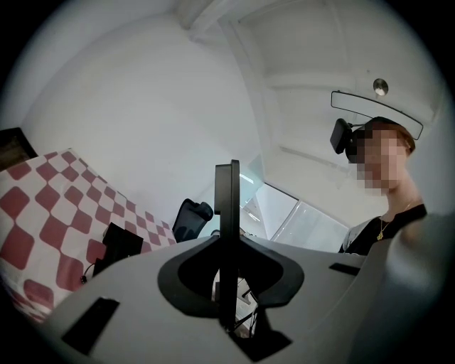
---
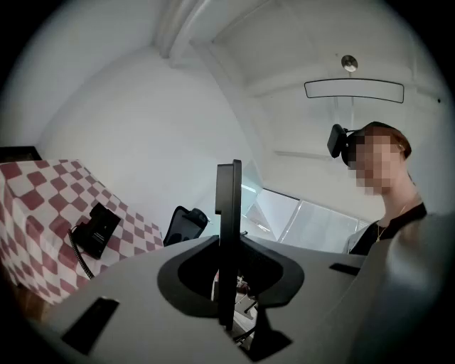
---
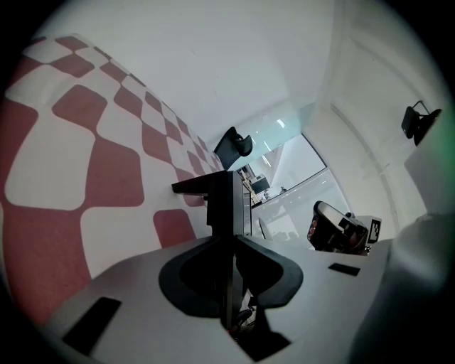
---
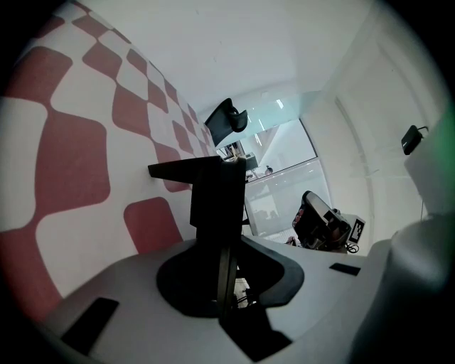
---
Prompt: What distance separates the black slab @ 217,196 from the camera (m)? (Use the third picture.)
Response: 0.11 m

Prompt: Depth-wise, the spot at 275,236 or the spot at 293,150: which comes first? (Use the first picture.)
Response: the spot at 275,236

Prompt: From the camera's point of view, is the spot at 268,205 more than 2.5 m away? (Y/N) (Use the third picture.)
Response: N

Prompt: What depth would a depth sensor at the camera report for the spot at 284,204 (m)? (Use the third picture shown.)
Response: 1.88 m

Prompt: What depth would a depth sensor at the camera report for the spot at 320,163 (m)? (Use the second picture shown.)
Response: 1.88 m

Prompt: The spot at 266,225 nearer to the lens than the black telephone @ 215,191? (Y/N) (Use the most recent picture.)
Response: N

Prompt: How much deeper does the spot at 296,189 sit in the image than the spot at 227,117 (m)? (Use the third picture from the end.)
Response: 0.41 m

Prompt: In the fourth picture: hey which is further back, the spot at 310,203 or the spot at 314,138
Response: the spot at 314,138

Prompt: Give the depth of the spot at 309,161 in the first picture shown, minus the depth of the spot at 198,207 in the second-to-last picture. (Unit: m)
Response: 1.92 m

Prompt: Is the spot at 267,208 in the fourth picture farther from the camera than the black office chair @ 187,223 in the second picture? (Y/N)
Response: Y

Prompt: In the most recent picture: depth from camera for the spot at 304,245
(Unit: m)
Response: 0.22 m

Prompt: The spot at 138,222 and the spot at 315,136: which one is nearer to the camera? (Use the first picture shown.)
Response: the spot at 138,222

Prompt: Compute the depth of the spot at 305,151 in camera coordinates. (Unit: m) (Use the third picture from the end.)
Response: 2.04 m

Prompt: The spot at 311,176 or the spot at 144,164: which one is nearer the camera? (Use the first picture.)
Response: the spot at 144,164

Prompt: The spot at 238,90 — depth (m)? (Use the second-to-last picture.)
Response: 0.79 m

